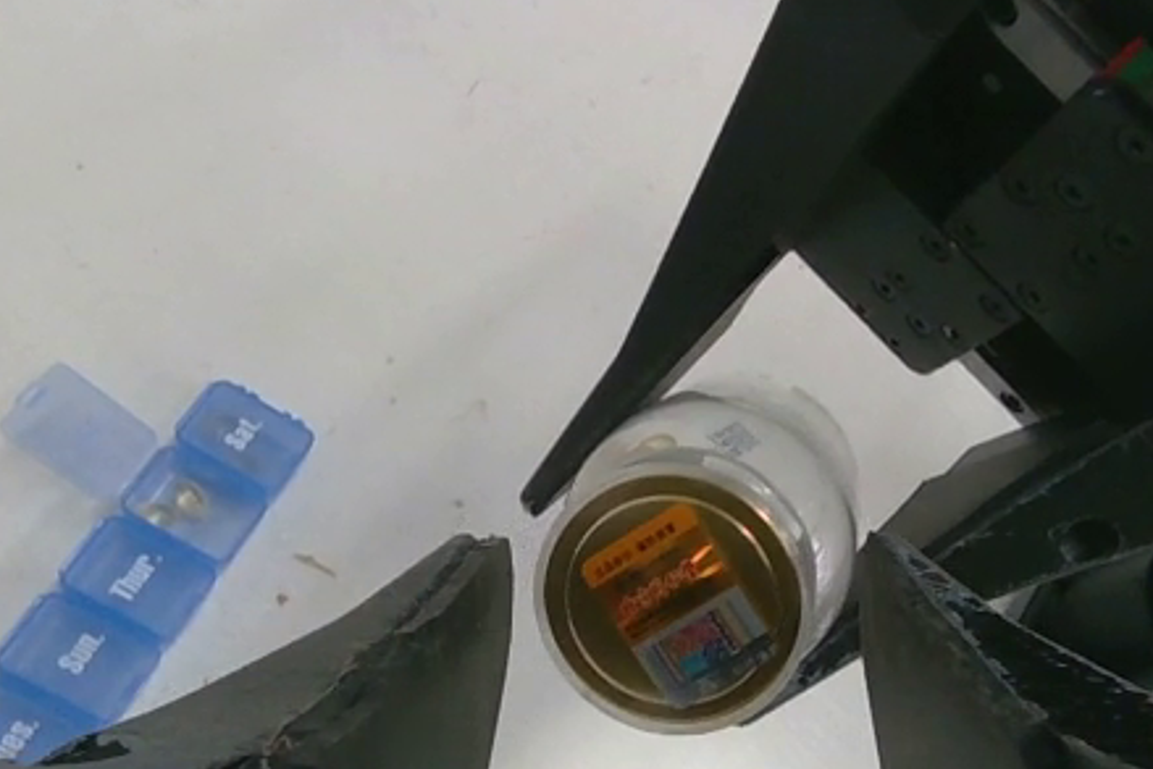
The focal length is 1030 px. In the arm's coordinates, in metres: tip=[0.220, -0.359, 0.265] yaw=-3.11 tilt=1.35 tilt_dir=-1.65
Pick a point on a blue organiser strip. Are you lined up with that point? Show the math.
Blue organiser strip: at (82, 654)
Spot straight below the gripper: (681, 554)
Offset right in the picture ≈ -0.096 m
Offset up in the picture ≈ 0.023 m (as if seen from straight overhead; perspective puts the point's pixel below the landing spot)
Picture right, in the arm's axes = (cos(yaw), sin(yaw)) = (cos(-3.11), sin(-3.11)) = (-1.000, -0.032)
Picture up, in the arm's axes = (-sin(yaw), cos(yaw)) = (0.032, -1.000)
Move = offset right * picture right + offset up * picture up = -0.096 * (-1.000, -0.032) + 0.023 * (0.032, -1.000) = (0.097, -0.020) m
Target = tip + move = (0.220, -0.359) + (0.097, -0.020) = (0.317, -0.379) m
Distance to move = sqrt(0.097^2 + (-0.020)^2) = 0.099 m
Lined up (within 0.02 m)? 0.099 >= 0.02, so no
